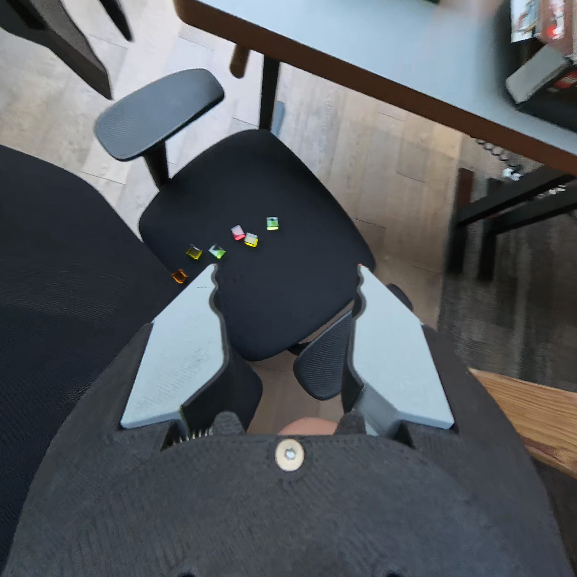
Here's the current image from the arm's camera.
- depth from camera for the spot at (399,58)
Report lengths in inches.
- 13.6 inches
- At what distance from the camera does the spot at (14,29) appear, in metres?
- 0.173 metres
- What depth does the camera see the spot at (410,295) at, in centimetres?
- 115.9 centimetres
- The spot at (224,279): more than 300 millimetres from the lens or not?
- yes
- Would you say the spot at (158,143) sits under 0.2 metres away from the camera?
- no
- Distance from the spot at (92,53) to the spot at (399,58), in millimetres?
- 378 millimetres
